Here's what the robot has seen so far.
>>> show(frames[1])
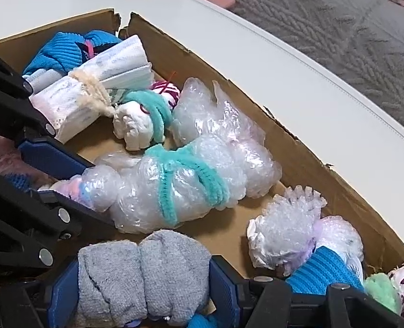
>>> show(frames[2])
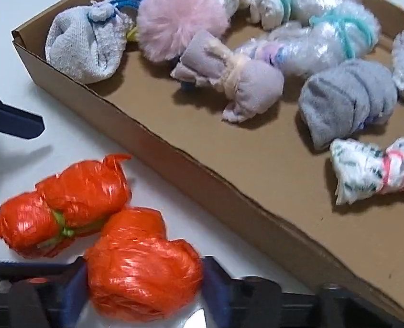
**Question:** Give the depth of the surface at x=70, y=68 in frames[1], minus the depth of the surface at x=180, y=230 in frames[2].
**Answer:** 51 mm

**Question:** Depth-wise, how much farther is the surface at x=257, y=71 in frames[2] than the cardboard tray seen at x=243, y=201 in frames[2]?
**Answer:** 52 mm

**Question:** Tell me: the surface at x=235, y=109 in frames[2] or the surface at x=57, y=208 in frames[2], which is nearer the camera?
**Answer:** the surface at x=57, y=208 in frames[2]

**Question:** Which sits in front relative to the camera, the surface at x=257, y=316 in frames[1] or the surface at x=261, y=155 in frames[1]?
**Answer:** the surface at x=257, y=316 in frames[1]

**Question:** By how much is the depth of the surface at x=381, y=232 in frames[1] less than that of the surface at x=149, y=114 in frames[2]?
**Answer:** 33 mm

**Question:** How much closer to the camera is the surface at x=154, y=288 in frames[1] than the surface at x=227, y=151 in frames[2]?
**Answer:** 68 mm

